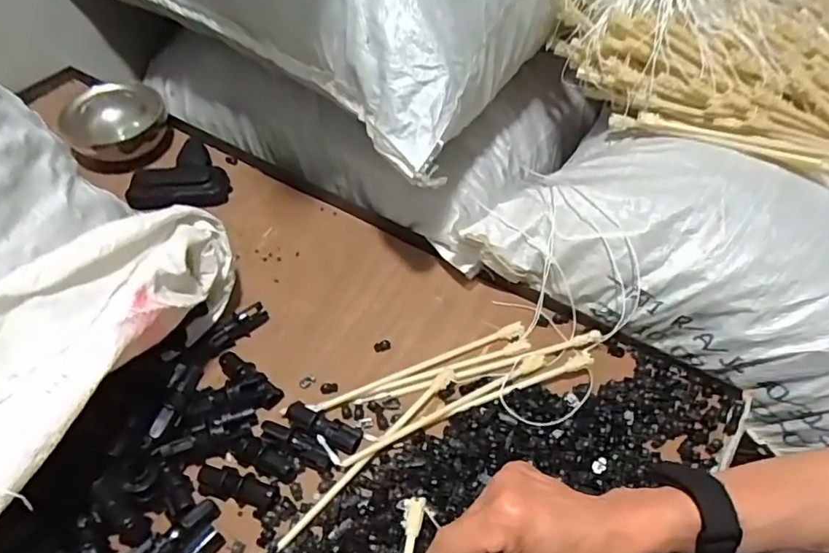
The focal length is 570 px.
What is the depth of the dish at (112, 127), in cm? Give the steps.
Endpoints: (57, 127), (167, 127)
Real size ≈ 12.8 cm
Apparent size = 167 - 57 = 110 px
Depth = focal length * real size / apparent size = 570 * 12.8 / 110 = 66.3 cm
